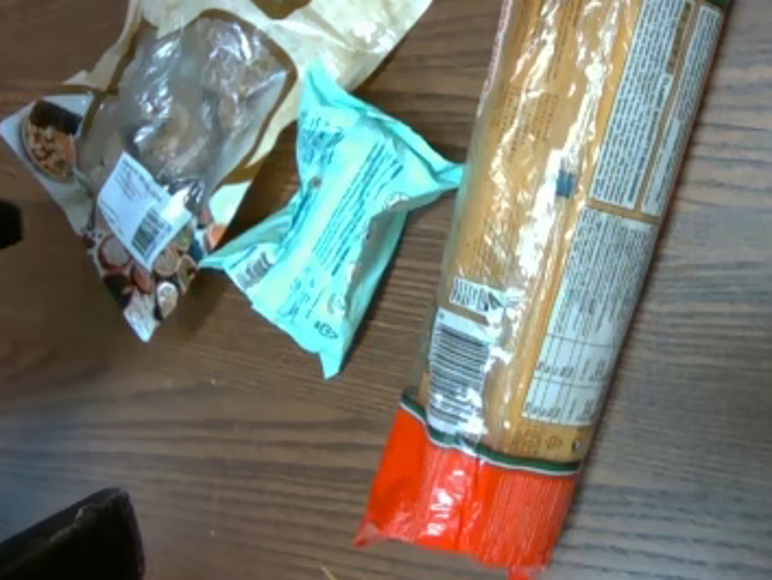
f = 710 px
Input: Tell me how much farther the gripper must advance to line up with the white barcode label near (147, 216).
A: 26.0cm
B: 14.9cm
Output: A
Input: For the next grasp on the green packet, shift left or shift right?
A: right
B: left
Output: B
Input: how far forward along the approach axis is the green packet relative to the finger tips
A: 36.2cm
B: 7.5cm
C: 12.7cm
D: 21.4cm
Output: D
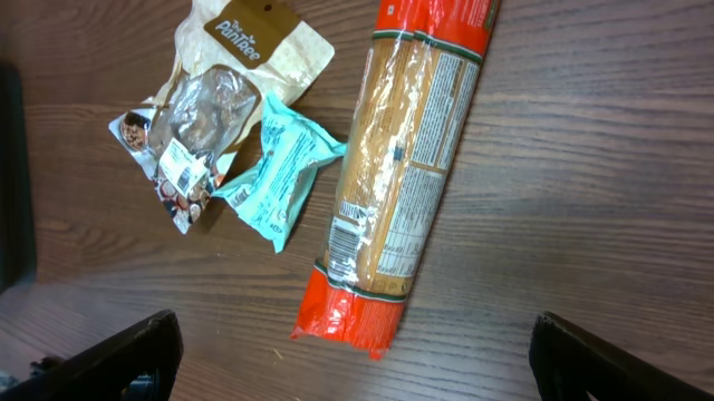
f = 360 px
Input: Tell me how much farther the gripper must advance to line up with the green packet.
A: 32.4cm
B: 21.5cm
Output: B
Input: For the next grasp on the white barcode label near (184, 168), shift left or shift right?
A: right
B: left
Output: B
Input: how far forward along the approach axis is the white barcode label near (184, 168) relative to the finger tips
A: 3.8cm
B: 13.7cm
C: 26.2cm
D: 7.2cm
Output: C
